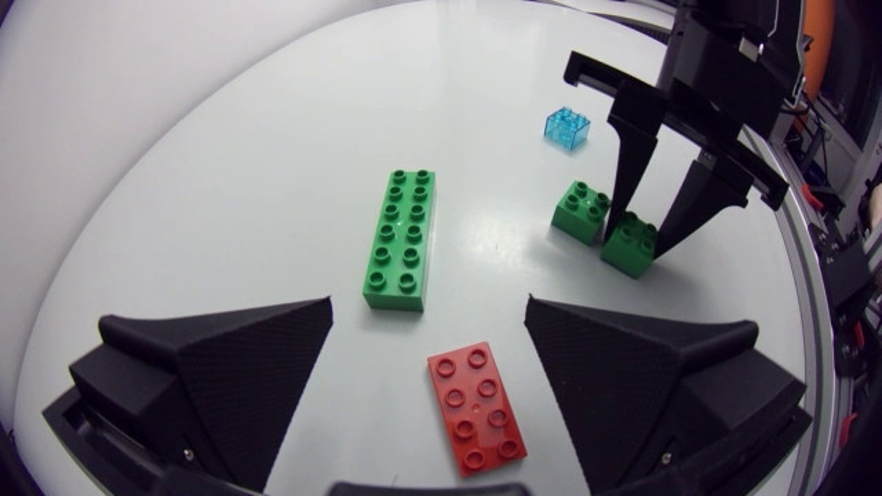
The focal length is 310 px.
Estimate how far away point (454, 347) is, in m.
0.156
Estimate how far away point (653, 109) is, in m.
0.124
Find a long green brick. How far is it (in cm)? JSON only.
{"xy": [401, 237], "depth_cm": 18.1}
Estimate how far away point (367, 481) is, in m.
0.112
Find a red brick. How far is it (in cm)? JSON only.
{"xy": [474, 411], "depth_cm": 12.5}
